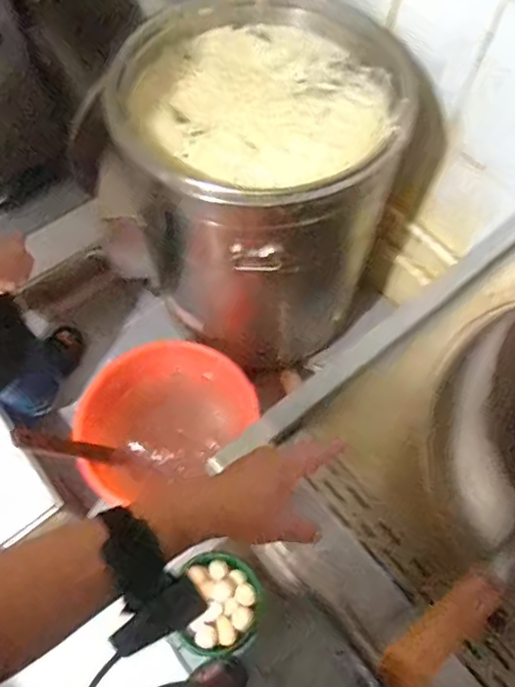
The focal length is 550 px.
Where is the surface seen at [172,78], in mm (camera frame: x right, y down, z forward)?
(-163, -510, 1040)

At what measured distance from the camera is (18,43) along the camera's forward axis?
1.271 metres

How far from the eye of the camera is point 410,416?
76.7 centimetres

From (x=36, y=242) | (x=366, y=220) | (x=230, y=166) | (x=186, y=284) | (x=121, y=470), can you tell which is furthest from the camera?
(x=36, y=242)

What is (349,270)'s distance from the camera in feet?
3.715

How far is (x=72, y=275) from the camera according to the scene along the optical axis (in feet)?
4.712

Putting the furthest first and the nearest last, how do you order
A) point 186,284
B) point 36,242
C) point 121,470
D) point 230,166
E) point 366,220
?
point 36,242, point 186,284, point 121,470, point 366,220, point 230,166

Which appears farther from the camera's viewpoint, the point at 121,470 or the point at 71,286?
the point at 71,286

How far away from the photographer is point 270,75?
1.006m

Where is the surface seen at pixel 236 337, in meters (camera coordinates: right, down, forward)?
(-0.050, -0.014, 1.289)

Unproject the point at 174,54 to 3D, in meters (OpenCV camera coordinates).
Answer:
(-0.158, -0.551, 1.028)

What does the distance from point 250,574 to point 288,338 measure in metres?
0.511

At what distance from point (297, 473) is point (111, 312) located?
100.2 cm

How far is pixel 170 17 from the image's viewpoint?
3.269ft

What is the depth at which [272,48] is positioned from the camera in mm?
1024

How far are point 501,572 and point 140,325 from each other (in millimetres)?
1179

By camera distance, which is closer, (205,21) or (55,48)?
(205,21)

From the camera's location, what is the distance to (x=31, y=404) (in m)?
1.232

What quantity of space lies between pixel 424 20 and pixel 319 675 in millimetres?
1282

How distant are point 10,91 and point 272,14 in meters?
0.713

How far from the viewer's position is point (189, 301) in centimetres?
127.0

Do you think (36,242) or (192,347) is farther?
(36,242)

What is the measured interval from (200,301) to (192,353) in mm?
150
